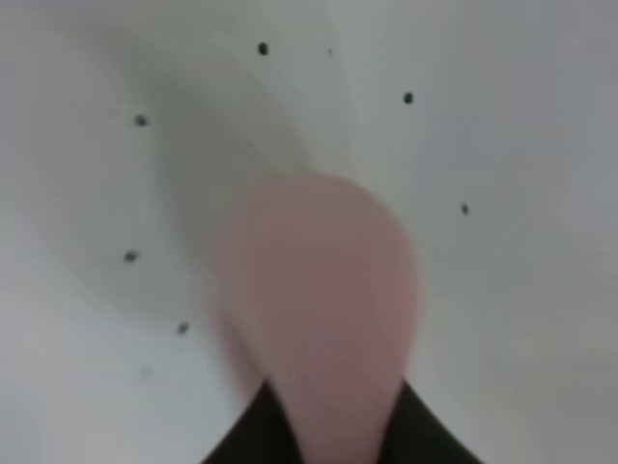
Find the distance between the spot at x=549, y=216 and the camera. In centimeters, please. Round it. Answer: 16 cm
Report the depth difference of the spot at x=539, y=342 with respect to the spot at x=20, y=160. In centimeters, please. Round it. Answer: 4 cm
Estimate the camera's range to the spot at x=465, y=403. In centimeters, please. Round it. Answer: 19 cm
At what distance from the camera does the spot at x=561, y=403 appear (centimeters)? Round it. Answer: 19 cm
